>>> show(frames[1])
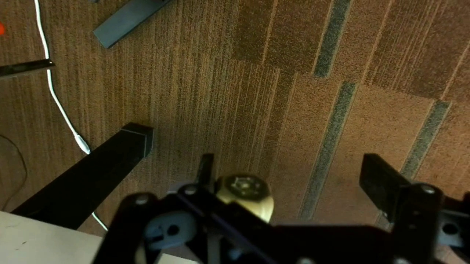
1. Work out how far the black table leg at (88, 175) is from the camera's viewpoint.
780 mm
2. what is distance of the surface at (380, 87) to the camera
952 mm
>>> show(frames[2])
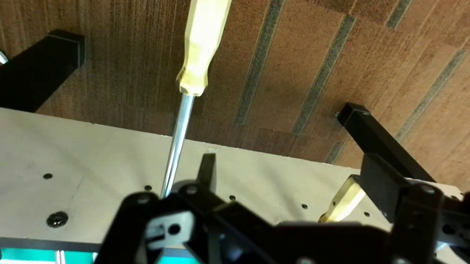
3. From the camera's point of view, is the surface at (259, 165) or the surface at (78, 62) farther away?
The surface at (78, 62)
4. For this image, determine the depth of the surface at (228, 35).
1118 mm
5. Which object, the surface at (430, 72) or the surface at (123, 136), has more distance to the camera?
The surface at (430, 72)
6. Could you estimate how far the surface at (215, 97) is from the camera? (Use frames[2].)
1282 mm
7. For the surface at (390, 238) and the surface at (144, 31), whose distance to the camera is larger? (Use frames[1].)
The surface at (144, 31)
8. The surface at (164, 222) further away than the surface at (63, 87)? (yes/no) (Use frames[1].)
No
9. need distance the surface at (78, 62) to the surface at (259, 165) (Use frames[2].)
841 mm
